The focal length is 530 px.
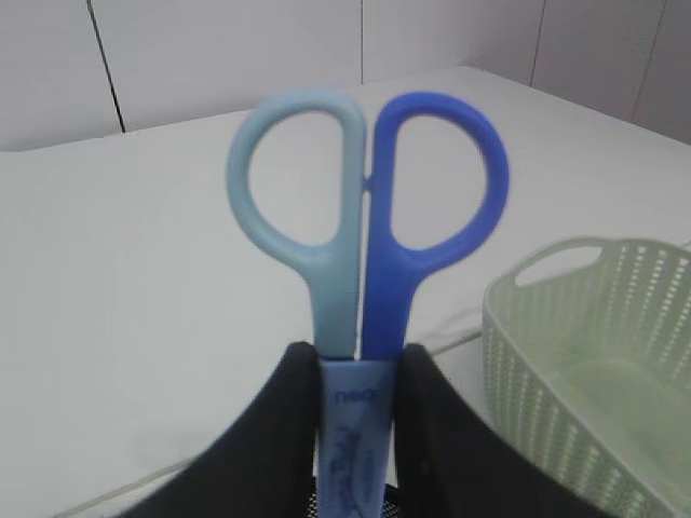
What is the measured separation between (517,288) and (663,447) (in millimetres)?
127

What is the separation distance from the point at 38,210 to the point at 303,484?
596 mm

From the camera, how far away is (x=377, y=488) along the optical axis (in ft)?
0.39

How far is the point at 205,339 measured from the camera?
0.41 meters

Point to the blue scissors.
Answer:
(362, 248)

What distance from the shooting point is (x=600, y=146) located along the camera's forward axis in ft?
2.24

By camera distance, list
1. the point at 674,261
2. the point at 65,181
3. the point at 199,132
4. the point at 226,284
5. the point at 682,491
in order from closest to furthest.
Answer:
the point at 682,491 < the point at 674,261 < the point at 226,284 < the point at 65,181 < the point at 199,132

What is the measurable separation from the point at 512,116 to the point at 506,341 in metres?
0.58

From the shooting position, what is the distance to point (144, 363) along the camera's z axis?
0.39 meters

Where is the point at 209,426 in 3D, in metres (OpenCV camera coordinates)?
(-0.087, 0.119, 0.341)

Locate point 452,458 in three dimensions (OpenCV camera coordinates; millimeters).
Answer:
(15, 30, 75)

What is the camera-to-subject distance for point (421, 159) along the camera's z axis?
0.67 metres

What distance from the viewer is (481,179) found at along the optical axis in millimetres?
618

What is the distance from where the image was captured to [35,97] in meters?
0.71

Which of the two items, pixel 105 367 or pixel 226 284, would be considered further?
pixel 226 284

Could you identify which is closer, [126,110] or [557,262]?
[557,262]

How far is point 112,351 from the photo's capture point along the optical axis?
401 millimetres

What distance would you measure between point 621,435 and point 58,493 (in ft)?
1.09
